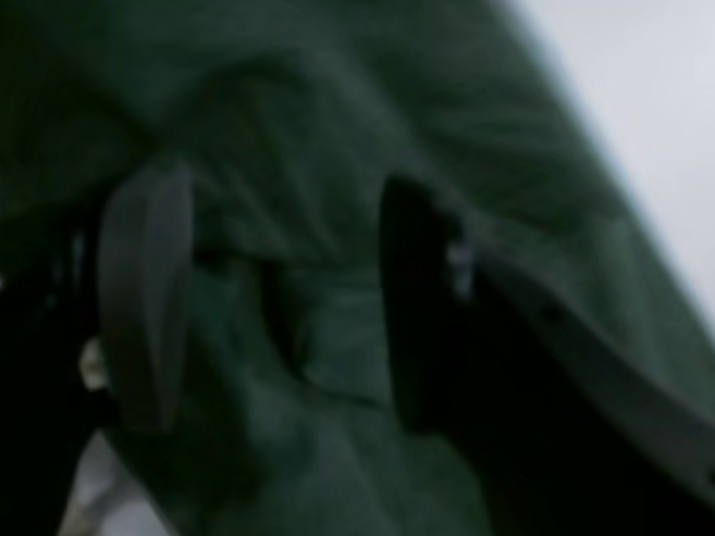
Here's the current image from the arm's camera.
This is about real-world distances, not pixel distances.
Q1. How far does the spot at (x=119, y=157) sit from the spot at (x=711, y=250)?
A1. My estimate is 230 mm.

Q2. Give me the depth of the spot at (x=205, y=469).
A2. Around 199 mm.

Q3. Let me know the depth of the spot at (x=711, y=250).
A3. It's 257 mm away.

